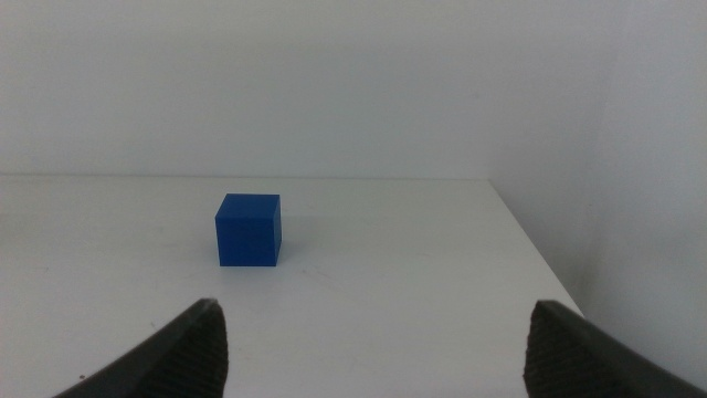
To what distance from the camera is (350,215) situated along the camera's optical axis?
0.57 m

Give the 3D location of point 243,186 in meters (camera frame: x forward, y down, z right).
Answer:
(0.639, -0.015, -0.141)

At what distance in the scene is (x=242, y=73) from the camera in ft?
2.00

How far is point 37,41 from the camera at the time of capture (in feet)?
1.92

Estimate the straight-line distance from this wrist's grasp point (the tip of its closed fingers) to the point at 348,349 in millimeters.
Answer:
261

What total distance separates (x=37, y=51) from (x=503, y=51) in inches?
21.82

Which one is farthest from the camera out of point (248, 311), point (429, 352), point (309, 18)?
point (309, 18)

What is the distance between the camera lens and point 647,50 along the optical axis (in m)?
0.55

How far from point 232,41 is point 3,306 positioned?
14.17 inches

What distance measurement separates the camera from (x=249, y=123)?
0.64 meters

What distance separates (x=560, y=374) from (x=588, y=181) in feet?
2.12

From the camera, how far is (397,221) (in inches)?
22.14

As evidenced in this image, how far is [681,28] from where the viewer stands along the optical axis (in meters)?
0.50

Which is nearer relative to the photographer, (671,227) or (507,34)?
(671,227)

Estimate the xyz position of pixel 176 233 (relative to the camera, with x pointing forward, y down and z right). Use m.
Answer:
(0.520, 0.037, -0.184)

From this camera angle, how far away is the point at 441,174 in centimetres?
67.5

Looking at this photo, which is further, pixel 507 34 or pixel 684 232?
pixel 507 34

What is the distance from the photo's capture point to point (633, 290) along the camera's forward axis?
1.873ft

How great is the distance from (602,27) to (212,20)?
461 mm

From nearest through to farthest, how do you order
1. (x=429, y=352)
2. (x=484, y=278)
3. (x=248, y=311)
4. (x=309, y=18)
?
1. (x=429, y=352)
2. (x=248, y=311)
3. (x=484, y=278)
4. (x=309, y=18)

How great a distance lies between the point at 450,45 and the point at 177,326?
56.6cm

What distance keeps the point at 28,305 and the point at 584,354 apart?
17.27 inches

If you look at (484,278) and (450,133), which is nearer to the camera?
(484,278)

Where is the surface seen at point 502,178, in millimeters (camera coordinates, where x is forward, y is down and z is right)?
(681, -26, 202)

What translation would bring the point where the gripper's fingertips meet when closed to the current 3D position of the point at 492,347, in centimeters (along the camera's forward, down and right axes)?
(25.2, 7.9, 9.6)

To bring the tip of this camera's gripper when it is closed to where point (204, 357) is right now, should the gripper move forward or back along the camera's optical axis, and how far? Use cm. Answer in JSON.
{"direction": "back", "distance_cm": 1.8}

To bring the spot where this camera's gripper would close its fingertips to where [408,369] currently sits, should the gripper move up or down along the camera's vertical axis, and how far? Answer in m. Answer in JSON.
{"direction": "down", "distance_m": 0.088}
